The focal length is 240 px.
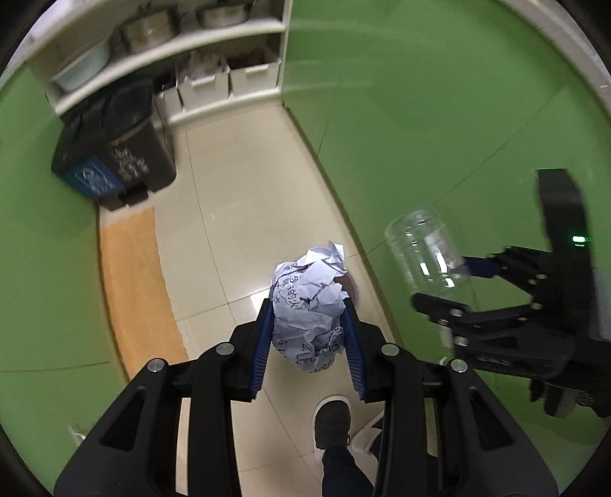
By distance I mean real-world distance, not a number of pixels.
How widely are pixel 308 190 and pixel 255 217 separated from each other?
21.7cm

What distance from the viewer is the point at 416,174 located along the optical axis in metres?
0.399

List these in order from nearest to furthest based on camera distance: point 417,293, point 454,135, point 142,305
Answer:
1. point 417,293
2. point 454,135
3. point 142,305

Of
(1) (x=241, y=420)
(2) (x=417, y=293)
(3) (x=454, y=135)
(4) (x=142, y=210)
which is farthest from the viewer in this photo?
(4) (x=142, y=210)

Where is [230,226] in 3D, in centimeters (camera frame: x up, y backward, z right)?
(7.2, -76.2, -25.3)

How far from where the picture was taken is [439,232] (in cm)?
18.1

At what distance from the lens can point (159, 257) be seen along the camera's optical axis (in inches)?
27.40

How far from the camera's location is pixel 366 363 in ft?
0.231

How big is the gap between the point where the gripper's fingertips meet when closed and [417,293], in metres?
0.098

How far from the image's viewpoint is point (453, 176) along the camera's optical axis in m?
0.315

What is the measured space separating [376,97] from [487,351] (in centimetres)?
48.7

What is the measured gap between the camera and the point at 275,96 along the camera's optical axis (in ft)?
2.974

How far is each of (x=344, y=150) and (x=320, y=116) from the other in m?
0.162

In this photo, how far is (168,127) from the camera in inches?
31.06

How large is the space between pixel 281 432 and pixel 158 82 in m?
1.390

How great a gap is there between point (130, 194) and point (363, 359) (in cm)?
97.9

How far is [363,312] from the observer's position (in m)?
0.736

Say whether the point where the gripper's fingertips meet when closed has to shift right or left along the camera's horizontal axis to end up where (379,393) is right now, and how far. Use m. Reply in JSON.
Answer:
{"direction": "right", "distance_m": 0.024}

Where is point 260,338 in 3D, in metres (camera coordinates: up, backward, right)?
(-0.036, -0.088, -0.018)

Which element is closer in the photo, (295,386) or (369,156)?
(369,156)

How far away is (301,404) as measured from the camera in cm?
62.3

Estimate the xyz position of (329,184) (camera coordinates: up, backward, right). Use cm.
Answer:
(23.6, -86.1, 9.3)

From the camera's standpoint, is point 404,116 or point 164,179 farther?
point 164,179

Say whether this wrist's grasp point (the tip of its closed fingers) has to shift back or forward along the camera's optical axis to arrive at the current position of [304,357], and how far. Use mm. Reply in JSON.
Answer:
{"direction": "back", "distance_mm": 26}

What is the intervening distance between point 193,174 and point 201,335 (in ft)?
1.935

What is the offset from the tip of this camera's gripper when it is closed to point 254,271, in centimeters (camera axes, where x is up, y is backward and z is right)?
(-4.2, -60.0, -15.9)
